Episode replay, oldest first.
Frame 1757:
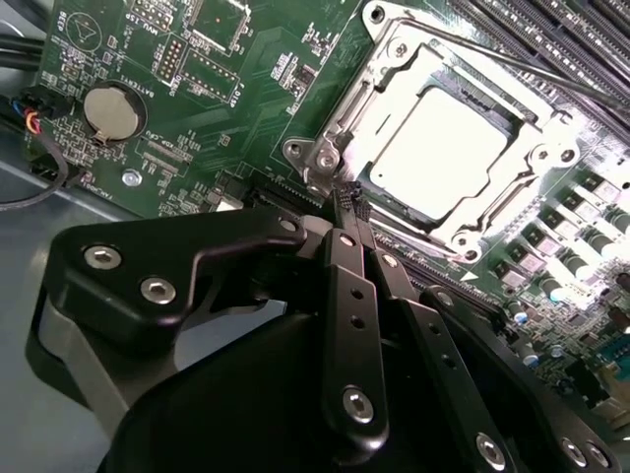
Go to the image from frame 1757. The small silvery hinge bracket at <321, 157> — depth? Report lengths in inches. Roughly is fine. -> 6
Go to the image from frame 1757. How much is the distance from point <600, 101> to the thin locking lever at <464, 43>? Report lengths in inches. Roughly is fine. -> 2
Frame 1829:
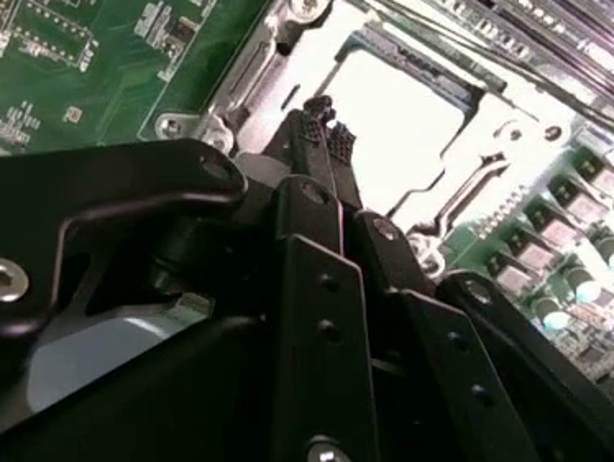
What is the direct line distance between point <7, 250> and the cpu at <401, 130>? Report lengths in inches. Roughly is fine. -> 5
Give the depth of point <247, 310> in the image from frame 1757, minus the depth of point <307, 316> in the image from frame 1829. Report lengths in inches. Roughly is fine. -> 1
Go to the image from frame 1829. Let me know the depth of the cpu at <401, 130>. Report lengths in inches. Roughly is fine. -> 7
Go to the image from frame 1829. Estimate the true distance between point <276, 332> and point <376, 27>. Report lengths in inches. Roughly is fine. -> 4
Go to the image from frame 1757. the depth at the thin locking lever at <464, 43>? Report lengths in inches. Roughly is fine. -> 5
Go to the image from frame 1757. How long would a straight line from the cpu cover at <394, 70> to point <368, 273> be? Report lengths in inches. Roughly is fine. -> 3
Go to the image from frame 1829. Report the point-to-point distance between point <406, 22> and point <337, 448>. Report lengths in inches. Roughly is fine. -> 5
